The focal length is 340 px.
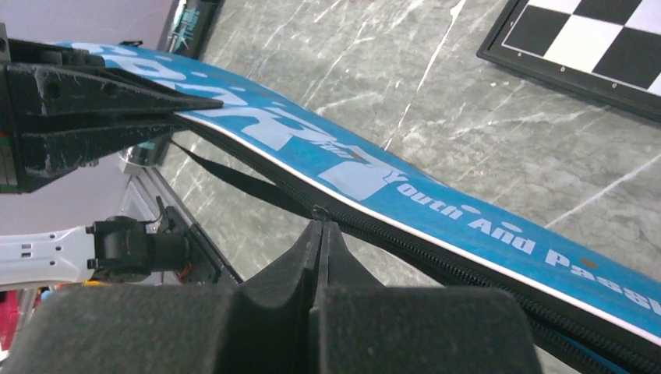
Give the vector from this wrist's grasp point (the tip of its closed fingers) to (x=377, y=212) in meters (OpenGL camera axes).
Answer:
(0.025, 0.006, -0.007)

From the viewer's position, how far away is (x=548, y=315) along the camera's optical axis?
118 mm

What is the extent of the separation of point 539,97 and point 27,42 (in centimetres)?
35.3

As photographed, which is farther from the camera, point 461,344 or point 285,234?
point 285,234

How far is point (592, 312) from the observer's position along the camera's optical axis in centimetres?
11.2

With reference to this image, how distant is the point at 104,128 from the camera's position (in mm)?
190

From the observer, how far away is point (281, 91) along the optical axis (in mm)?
482

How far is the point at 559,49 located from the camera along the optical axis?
259 millimetres

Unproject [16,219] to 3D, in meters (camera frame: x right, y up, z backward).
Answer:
(-0.615, -0.065, -0.643)

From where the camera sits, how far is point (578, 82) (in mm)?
249

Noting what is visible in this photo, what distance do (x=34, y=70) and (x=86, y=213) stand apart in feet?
2.347

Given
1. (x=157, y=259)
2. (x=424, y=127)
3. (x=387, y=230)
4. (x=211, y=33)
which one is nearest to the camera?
(x=387, y=230)

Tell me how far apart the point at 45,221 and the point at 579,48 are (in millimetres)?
901

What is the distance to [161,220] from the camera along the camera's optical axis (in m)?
0.629

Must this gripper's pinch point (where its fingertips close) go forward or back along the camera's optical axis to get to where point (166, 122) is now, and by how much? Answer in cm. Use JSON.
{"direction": "forward", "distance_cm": 7.1}

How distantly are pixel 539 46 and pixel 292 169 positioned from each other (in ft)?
0.754

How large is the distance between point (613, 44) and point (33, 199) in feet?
2.930

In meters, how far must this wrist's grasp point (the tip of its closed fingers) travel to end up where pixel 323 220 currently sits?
0.018

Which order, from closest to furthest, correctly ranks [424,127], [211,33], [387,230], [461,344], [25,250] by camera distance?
[461,344] → [387,230] → [424,127] → [25,250] → [211,33]

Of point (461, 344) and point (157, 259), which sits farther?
point (157, 259)

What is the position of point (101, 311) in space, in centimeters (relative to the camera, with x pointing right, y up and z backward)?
(-2.3, -1.2, -3.2)

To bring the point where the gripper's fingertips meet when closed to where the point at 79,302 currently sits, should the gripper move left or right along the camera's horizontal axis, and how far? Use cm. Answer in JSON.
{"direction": "left", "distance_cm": 1.9}

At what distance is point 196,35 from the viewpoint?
1.991ft

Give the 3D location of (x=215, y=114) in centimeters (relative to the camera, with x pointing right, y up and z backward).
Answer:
(-8.2, 4.8, -22.9)

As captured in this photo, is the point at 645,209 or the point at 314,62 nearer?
the point at 645,209

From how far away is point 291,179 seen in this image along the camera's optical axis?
177 millimetres

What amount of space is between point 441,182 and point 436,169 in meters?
0.014
